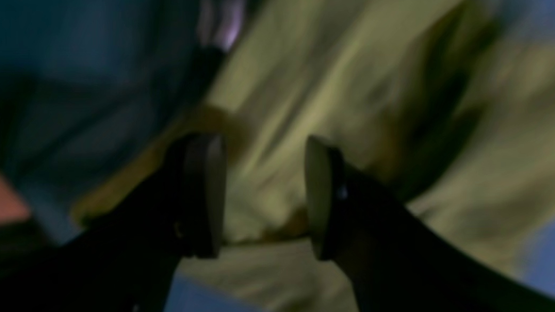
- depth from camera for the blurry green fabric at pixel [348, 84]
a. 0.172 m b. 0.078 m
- a
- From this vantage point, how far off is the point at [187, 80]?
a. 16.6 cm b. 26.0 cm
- a
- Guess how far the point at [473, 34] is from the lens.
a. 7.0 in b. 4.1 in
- a
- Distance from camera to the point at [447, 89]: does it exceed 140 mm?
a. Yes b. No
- a
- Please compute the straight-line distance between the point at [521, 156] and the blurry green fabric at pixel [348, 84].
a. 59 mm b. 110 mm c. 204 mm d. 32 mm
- b
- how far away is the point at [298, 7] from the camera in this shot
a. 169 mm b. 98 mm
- a
